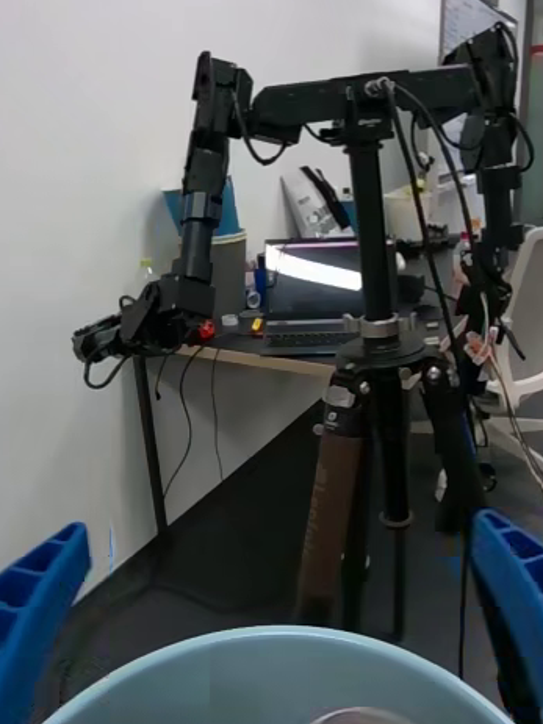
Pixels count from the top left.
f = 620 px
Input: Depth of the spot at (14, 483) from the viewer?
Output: That's 1.44m.
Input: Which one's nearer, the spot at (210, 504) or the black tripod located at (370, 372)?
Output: The black tripod located at (370, 372).
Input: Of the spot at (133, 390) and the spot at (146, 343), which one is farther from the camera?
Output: The spot at (133, 390) is further.
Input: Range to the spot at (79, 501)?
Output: Roughly 1.62m.
